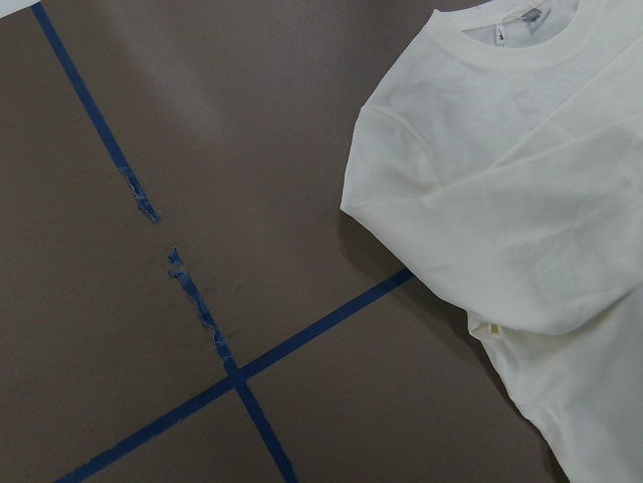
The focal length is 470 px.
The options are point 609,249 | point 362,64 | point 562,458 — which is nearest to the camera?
point 562,458

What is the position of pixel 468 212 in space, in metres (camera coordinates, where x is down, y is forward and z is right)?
(-0.026, 0.391, 0.123)

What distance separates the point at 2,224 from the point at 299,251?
9.65 inches

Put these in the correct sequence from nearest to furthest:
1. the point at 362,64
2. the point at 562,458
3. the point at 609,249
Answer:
1. the point at 562,458
2. the point at 609,249
3. the point at 362,64

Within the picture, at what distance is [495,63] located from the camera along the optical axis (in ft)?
1.455

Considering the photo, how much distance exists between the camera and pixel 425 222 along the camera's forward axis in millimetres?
386

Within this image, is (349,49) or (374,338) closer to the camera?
(374,338)

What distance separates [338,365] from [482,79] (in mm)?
294

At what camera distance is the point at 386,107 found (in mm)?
423

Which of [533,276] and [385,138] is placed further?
[385,138]

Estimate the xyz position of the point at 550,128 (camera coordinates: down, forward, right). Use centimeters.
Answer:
(-10.5, 42.5, 20.8)

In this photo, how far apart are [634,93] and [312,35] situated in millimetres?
309

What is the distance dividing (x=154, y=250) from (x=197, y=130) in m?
0.113

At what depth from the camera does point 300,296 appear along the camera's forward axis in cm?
37.6

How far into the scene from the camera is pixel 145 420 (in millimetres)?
347

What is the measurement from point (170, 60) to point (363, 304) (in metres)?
0.283

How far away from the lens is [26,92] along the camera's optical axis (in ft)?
1.366

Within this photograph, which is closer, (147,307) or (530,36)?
(147,307)

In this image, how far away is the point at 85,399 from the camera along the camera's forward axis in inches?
13.74

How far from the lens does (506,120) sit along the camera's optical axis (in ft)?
1.404

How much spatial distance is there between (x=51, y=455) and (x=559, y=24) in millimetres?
580

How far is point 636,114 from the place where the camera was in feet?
1.421

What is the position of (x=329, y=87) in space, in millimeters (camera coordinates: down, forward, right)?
(-145, 431, 6)
